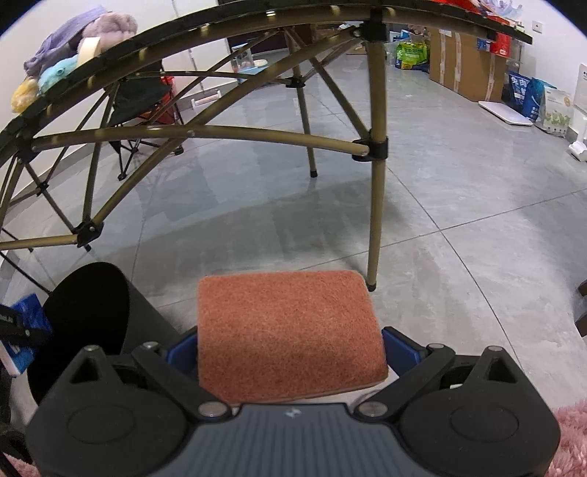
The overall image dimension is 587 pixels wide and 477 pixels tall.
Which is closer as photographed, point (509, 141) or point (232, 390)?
point (232, 390)

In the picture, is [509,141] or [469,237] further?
[509,141]

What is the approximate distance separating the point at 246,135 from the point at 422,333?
43.7 centimetres

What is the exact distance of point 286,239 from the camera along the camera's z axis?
2.119 feet

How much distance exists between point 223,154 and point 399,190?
671mm

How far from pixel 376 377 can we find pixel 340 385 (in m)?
0.02

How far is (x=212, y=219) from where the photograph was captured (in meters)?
0.73

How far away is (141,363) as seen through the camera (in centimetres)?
7.3

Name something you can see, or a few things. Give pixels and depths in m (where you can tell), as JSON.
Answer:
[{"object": "trash bin", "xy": [92, 312], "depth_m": 0.339}, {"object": "leg", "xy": [376, 191], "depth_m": 0.345}, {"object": "rust-orange scouring sponge", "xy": [290, 330], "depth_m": 0.120}, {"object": "blue box", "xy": [28, 312]}]

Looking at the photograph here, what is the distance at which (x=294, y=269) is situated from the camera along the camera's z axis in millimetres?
588

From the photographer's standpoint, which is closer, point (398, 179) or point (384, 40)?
point (384, 40)

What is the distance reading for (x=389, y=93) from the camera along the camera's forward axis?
1250 millimetres

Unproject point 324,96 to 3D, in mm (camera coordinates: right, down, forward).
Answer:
(160, -914, 1271)

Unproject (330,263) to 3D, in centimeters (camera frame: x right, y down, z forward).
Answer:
(7.6, -0.4, 58.5)

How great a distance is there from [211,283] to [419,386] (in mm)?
102

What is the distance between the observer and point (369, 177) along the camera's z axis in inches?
29.76

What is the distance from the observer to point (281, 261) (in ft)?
1.99

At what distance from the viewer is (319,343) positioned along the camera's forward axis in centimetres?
11.8
